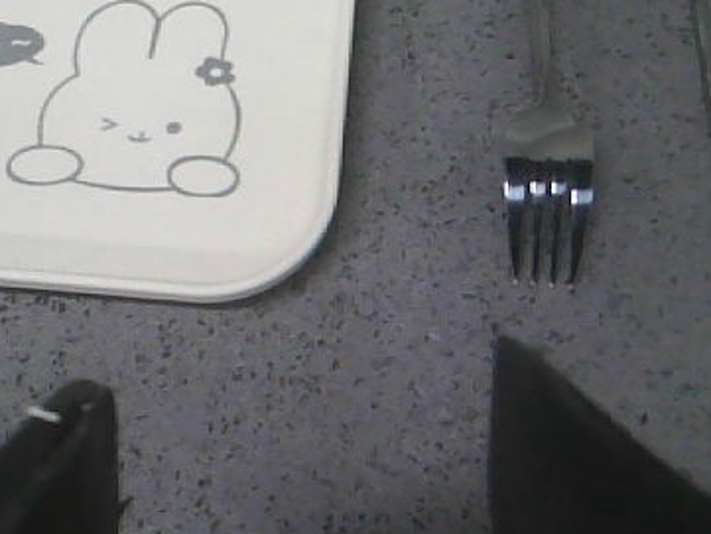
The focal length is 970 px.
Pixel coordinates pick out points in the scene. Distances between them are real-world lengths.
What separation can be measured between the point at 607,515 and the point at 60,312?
20.1 cm

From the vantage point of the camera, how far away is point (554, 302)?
10.35 inches

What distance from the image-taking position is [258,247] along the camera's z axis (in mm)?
265

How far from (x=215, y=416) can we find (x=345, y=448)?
34mm

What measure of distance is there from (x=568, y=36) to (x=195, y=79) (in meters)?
0.116

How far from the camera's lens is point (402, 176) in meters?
0.278

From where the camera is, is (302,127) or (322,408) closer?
(322,408)

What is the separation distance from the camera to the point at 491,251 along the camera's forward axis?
26.9cm

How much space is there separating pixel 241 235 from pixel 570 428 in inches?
7.02

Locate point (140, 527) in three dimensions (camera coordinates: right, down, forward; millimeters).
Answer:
(-51, 62, 236)

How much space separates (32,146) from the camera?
278 millimetres

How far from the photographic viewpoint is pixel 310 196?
272mm

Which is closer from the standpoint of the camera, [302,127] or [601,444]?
[601,444]

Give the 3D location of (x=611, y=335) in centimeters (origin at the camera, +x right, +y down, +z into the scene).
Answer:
(6.6, 1.7, 26.0)

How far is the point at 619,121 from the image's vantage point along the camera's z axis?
0.947ft

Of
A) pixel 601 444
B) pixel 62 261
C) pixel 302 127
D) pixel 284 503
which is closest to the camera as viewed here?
pixel 601 444

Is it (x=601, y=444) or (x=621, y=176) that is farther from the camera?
(x=621, y=176)

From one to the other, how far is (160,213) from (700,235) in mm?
148

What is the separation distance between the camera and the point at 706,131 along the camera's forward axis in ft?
0.942

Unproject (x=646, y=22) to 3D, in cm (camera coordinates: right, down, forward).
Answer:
(9.0, -7.6, 30.4)

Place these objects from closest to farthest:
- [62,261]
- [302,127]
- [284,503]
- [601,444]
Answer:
[601,444], [284,503], [62,261], [302,127]

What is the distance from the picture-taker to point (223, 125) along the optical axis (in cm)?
28.3

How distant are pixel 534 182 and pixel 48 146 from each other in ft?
0.461
